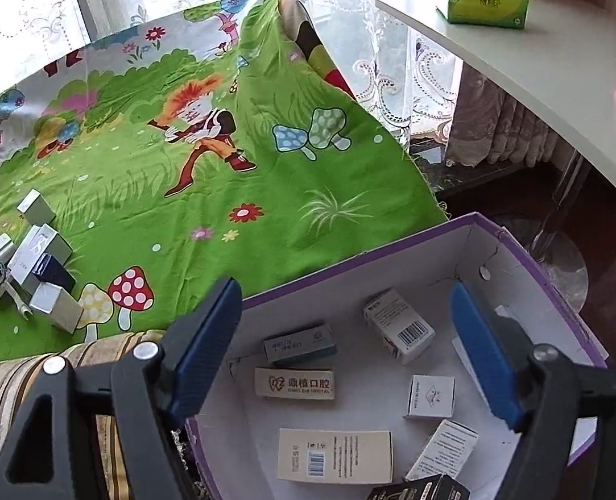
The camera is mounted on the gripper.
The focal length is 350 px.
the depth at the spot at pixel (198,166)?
about 42.2 cm
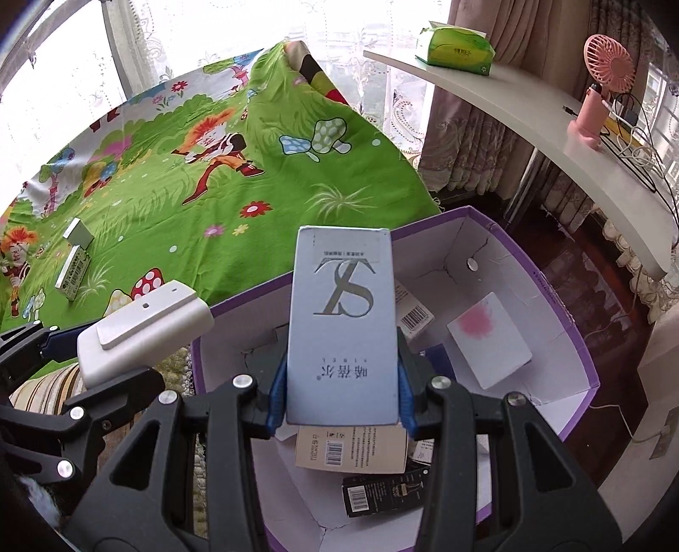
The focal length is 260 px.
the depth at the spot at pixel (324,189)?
about 26.2 cm
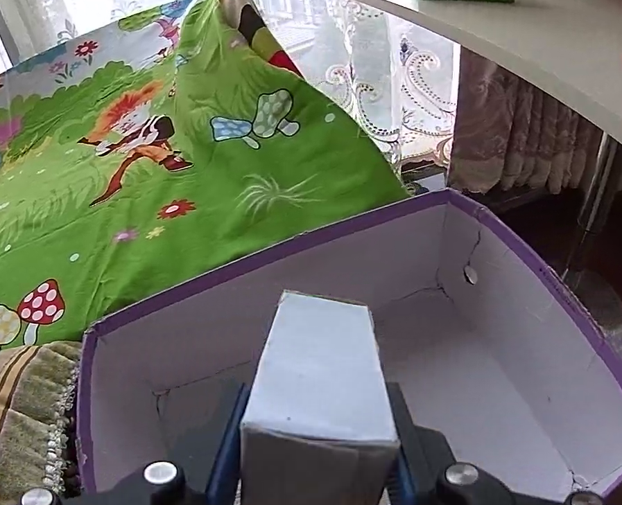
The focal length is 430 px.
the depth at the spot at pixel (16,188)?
about 49.1 cm
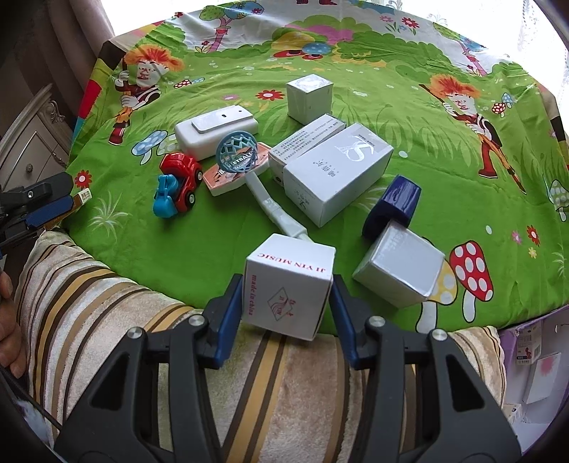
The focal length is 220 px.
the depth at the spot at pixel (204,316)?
about 7.9 cm
